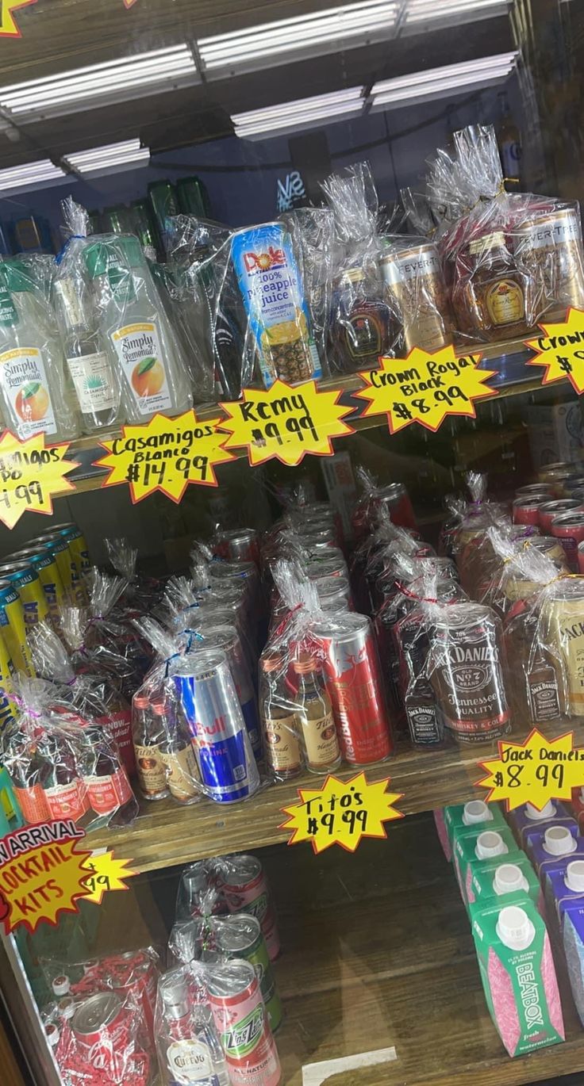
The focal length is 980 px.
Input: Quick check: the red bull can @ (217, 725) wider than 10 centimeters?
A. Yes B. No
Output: B
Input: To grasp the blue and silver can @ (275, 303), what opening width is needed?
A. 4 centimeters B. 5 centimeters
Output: B
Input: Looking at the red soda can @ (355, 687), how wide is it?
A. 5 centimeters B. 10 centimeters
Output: A
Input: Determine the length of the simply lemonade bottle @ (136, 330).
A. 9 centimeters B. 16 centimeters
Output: B
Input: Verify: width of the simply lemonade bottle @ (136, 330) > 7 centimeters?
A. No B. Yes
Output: A
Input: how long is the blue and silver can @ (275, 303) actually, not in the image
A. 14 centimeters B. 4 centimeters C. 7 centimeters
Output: A
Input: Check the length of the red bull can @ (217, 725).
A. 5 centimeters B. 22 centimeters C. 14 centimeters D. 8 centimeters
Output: C
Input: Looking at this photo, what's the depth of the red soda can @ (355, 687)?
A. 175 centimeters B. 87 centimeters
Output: B
